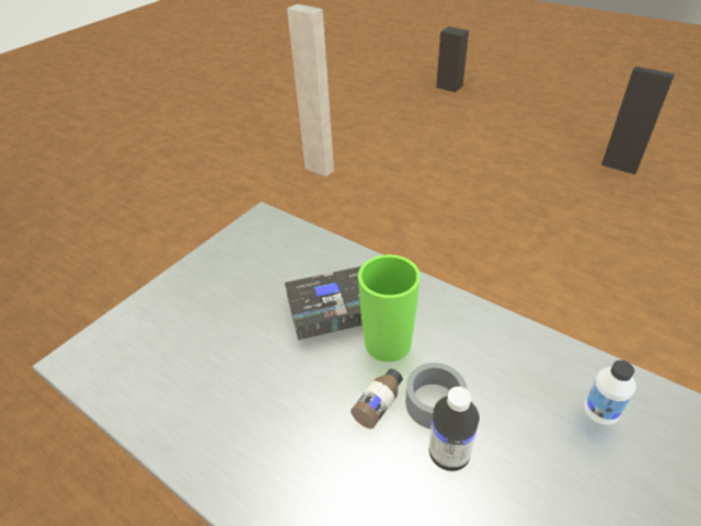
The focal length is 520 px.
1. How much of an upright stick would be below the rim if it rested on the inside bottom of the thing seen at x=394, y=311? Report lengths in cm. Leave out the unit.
16.7
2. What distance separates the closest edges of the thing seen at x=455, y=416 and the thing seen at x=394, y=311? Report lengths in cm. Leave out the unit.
15.0
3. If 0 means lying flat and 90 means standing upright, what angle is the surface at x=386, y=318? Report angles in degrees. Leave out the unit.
88
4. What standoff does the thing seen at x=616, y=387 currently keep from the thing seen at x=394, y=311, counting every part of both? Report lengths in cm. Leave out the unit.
29.7
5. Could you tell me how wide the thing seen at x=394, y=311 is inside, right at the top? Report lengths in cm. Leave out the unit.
9.1
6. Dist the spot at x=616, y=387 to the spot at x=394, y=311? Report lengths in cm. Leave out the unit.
34.8
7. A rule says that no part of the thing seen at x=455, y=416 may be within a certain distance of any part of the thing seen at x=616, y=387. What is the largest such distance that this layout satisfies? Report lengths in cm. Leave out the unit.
20.6
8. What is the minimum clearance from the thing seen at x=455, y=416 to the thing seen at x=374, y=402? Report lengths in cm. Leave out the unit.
8.0
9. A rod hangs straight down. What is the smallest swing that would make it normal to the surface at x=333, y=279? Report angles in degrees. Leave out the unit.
0
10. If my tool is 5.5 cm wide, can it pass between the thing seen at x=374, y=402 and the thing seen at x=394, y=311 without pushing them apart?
no
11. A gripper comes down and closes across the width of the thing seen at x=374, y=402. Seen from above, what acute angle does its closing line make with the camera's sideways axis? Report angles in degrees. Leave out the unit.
37
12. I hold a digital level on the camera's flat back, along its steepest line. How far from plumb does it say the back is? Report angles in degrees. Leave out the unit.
42
